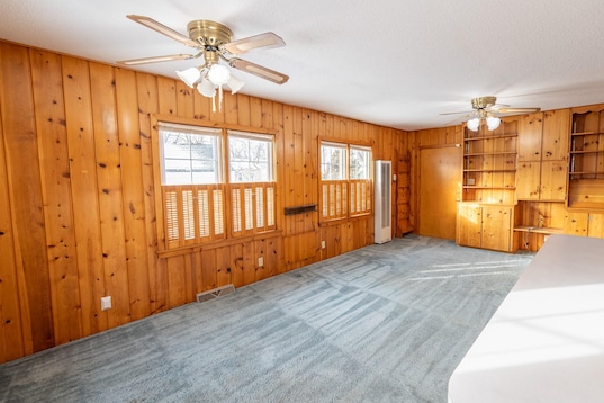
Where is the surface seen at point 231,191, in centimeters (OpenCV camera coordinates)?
(-83, -11, 356)

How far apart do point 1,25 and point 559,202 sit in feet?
22.7

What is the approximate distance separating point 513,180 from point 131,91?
593cm

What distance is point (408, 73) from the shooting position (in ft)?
9.41

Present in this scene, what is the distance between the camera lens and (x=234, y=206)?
361 centimetres

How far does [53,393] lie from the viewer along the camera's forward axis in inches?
80.7

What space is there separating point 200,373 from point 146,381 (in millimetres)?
353

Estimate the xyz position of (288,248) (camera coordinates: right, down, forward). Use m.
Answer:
(-0.18, 0.67, 4.26)

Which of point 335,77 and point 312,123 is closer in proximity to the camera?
point 335,77

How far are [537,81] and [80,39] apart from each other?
4.25m

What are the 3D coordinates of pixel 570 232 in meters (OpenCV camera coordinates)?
(4.10, 0.47, 4.26)

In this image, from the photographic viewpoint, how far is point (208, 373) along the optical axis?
2.16 metres

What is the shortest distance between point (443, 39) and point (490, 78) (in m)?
1.21

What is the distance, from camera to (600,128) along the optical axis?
14.0 feet

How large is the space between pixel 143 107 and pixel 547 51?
3600 mm

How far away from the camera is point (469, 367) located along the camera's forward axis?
778 millimetres

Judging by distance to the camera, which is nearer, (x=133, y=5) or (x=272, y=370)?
(x=133, y=5)

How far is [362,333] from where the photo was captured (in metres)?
2.57

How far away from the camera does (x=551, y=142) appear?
4567 mm

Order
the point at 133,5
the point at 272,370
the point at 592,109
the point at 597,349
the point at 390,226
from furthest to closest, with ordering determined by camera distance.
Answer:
the point at 390,226 → the point at 592,109 → the point at 272,370 → the point at 133,5 → the point at 597,349

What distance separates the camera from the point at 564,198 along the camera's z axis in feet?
14.7

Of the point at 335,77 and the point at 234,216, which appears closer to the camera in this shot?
the point at 335,77

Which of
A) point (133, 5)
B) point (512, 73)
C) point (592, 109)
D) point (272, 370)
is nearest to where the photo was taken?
point (133, 5)
